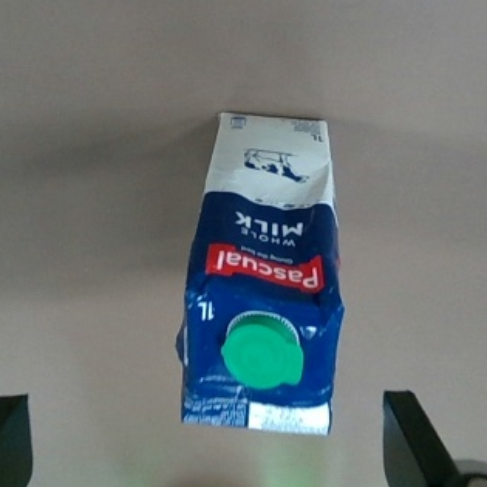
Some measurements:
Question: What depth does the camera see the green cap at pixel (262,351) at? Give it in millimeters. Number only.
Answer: 254

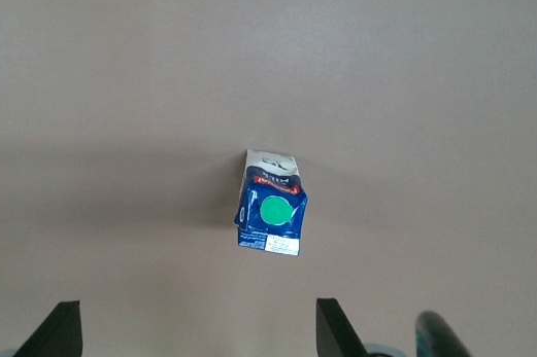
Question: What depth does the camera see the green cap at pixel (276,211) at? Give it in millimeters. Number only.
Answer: 440

